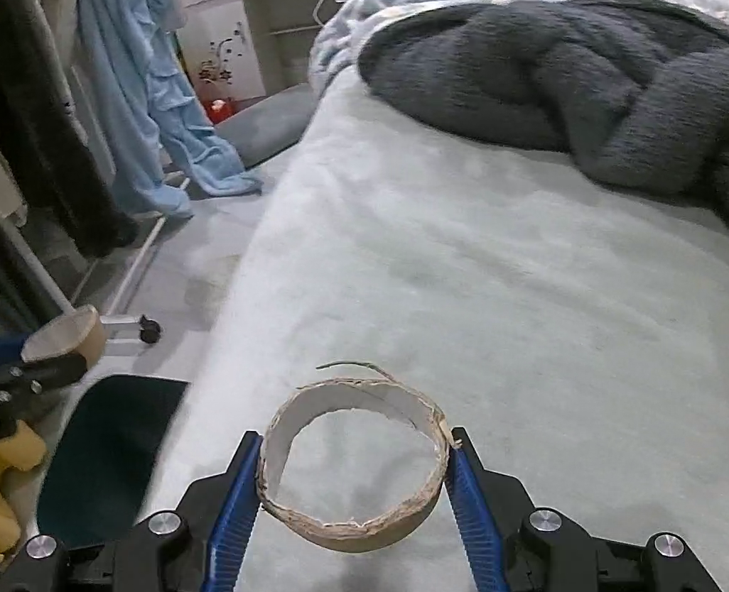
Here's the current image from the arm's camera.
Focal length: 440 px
<question>Which sits in front relative to the camera, the point at <365, 8> or the point at <487, 233>?</question>
<answer>The point at <487, 233>, by the look of it.</answer>
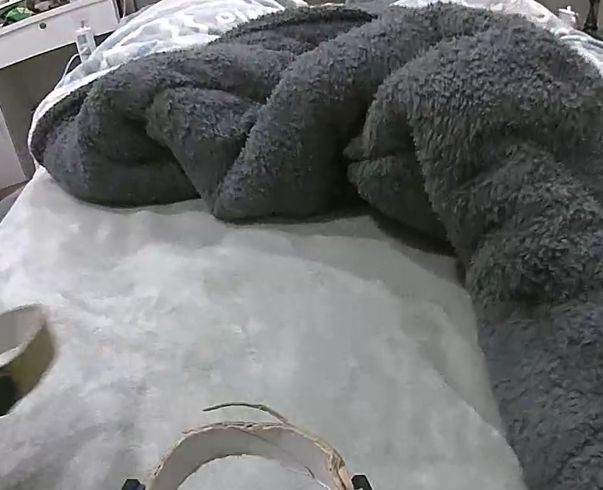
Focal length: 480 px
<question>Which sits in front relative to the camera, the point at <97, 249> or the point at <389, 470>?</question>
<answer>The point at <389, 470>, by the look of it.</answer>
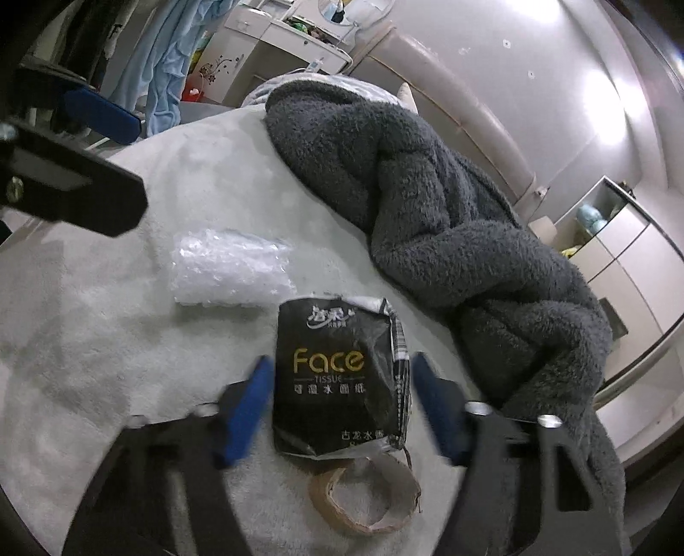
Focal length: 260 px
<question>Which sits in front relative to the camera, the point at <408, 84> or the point at <151, 388>?</question>
<answer>The point at <151, 388>, by the look of it.</answer>
